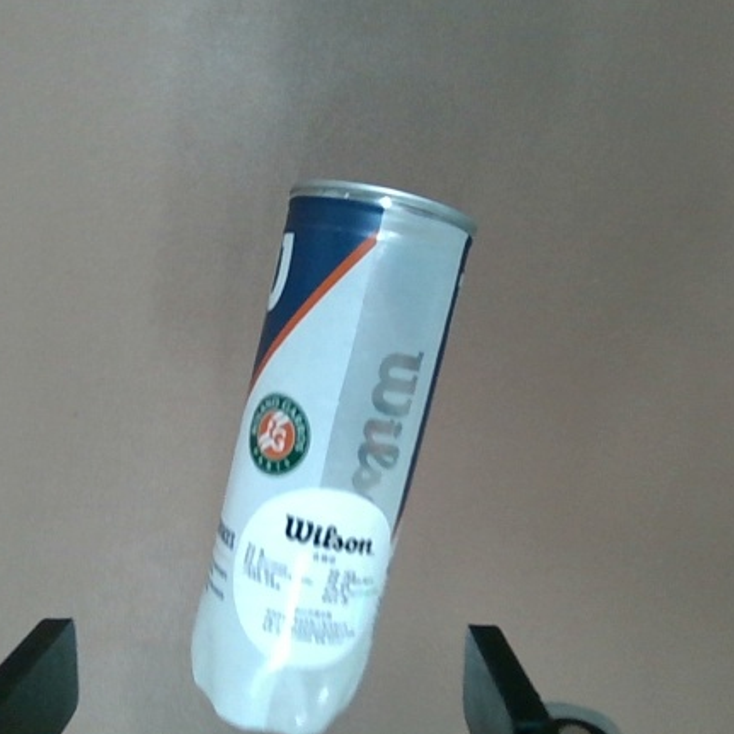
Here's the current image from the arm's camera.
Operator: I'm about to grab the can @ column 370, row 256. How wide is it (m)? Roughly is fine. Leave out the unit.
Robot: 0.07
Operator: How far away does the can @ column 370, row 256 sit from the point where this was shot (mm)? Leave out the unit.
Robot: 228
